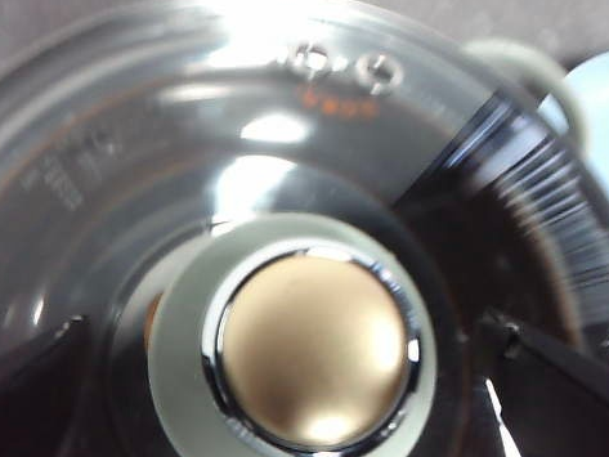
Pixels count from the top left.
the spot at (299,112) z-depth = 21.0 cm
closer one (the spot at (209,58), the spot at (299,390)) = the spot at (299,390)
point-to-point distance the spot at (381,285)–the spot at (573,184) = 10.9 cm
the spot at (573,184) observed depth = 20.1 cm
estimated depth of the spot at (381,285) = 12.5 cm
